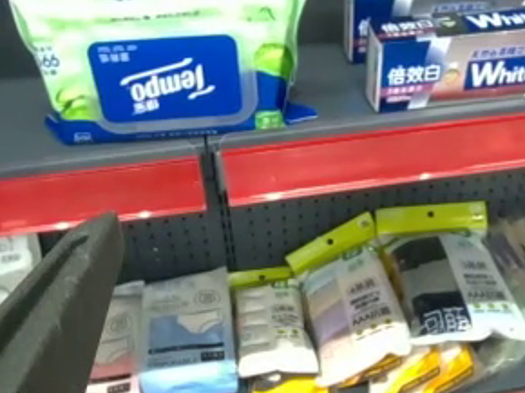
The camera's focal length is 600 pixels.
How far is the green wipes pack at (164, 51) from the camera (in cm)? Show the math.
True span ~ 17.0 cm
Opposite edges: (34, 56), (295, 47)
Span in the image = sqrt((295 - 34)**2 + (56 - 47)**2) = 261 px
Depth = focal length * true span / span in the image = 600 * 17.0 / 261 = 39.1 cm
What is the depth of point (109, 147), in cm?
43.2
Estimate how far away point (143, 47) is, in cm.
38.7
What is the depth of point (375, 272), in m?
0.777
